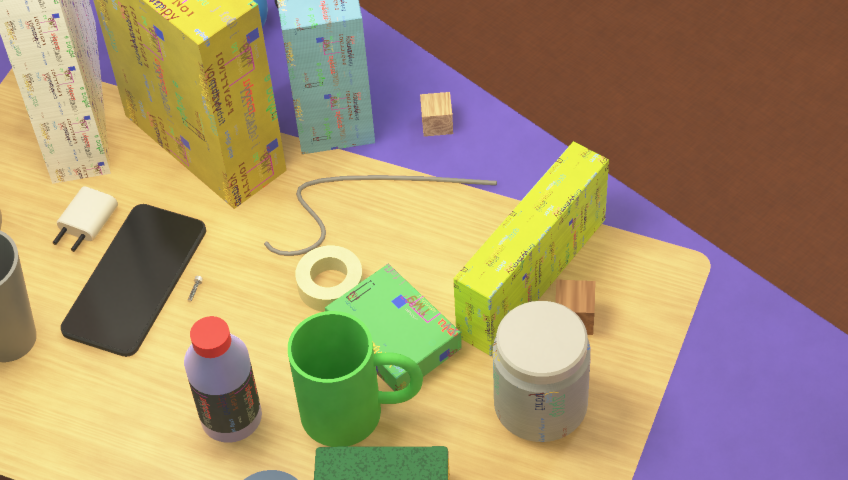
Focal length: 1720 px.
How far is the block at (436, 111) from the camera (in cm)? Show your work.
Real size ≈ 3.7 cm
Endpoints: (435, 93), (438, 134)
Size in the image = √((438 - 435)² + (134 - 93)²) = 41 px
Depth = focal length × real size / size in the image = 1720 × 3.7 / 41 = 155.2 cm
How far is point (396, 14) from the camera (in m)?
2.609
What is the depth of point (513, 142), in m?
1.565
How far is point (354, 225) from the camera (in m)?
1.515
